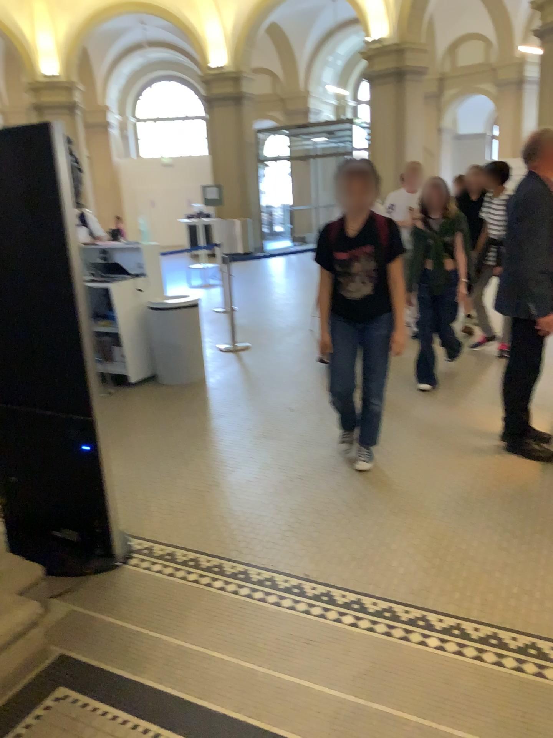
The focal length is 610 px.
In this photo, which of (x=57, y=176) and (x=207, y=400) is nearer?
(x=57, y=176)

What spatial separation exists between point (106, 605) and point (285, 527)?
0.88m

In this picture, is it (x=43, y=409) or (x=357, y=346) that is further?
(x=357, y=346)

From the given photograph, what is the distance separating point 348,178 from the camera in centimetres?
305

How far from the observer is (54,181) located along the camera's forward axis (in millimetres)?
2320

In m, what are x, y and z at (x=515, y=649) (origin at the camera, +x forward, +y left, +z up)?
(2.06, -0.80, -0.95)

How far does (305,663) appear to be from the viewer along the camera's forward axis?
6.74ft

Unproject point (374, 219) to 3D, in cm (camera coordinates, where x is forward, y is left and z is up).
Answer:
(314, -50, 76)

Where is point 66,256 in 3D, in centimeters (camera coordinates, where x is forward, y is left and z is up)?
(235, 81, 42)

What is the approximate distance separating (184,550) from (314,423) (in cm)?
165

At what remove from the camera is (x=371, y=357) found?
10.9ft

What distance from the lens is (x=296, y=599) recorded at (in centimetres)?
238

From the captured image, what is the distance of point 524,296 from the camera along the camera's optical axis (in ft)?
10.4

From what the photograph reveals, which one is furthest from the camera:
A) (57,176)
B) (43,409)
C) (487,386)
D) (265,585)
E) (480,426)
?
(487,386)

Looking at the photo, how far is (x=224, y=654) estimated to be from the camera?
211cm

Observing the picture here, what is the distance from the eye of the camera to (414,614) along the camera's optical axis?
226cm

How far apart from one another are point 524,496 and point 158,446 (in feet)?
7.12

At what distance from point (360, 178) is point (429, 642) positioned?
209 cm

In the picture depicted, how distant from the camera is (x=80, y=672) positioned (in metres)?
2.08

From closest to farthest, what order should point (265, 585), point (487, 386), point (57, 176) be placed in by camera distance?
point (57, 176) → point (265, 585) → point (487, 386)

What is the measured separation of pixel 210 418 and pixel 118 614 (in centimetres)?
210

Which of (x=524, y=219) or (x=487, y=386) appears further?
(x=487, y=386)

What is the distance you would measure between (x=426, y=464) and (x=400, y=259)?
3.88ft
